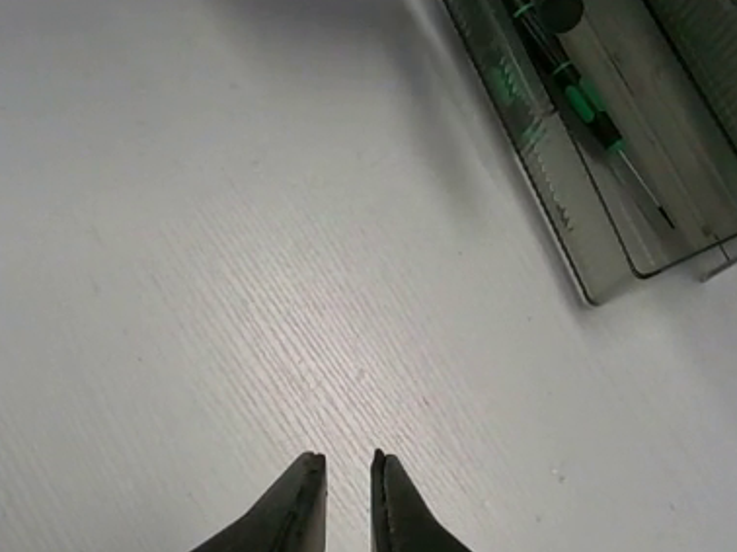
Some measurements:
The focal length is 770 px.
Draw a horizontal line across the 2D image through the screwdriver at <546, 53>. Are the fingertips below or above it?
The fingertips appear below the screwdriver at <546, 53> in the 2D image.
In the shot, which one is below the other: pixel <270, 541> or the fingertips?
Pixel <270, 541> appears below the fingertips in the shot.
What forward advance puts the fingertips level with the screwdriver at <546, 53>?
Roughly 28.9cm ahead of the tips.
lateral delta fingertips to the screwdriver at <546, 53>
8.8cm right, roughly.
